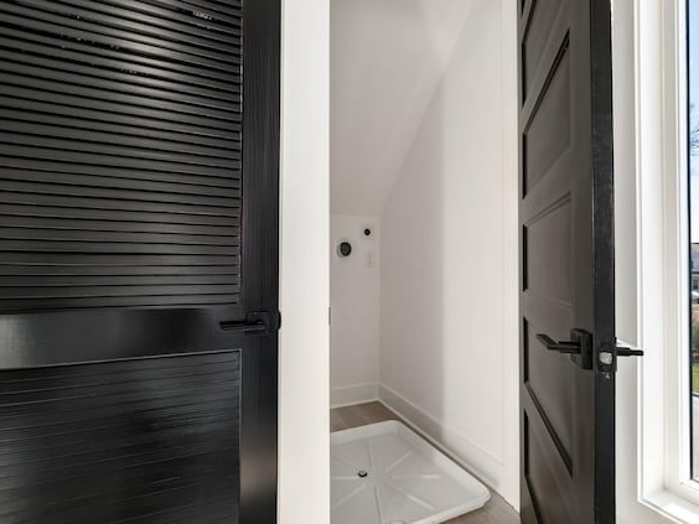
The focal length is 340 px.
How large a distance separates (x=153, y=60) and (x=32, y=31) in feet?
0.85

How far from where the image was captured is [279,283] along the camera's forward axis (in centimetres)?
111

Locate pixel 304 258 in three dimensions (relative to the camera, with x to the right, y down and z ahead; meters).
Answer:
(-0.15, -0.01, 1.14)

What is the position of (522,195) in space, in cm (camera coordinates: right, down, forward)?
(63, -25, 125)

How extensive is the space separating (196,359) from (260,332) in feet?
0.63

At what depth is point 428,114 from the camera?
2.28 meters

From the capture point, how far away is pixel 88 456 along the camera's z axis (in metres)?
0.90

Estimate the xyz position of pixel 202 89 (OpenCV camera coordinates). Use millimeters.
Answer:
(-434, -509, 1019)

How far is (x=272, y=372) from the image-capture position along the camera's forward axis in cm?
108

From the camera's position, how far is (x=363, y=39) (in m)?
2.00

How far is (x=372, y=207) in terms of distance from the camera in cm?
278

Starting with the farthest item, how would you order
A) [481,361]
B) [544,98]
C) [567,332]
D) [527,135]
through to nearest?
[481,361] > [527,135] > [544,98] > [567,332]

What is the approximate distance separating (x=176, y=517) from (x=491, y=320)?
1488mm

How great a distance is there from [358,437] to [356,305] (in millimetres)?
982

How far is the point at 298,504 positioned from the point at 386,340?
5.67ft

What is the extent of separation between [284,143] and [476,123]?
1.19 metres

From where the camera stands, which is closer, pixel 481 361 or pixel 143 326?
pixel 143 326

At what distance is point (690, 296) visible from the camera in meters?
1.06

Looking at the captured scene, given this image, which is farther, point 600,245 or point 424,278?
point 424,278

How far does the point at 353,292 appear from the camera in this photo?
2.77m

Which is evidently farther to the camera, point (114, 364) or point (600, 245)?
point (114, 364)

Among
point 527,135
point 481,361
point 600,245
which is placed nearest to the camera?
point 600,245

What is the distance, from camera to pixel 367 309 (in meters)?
2.83
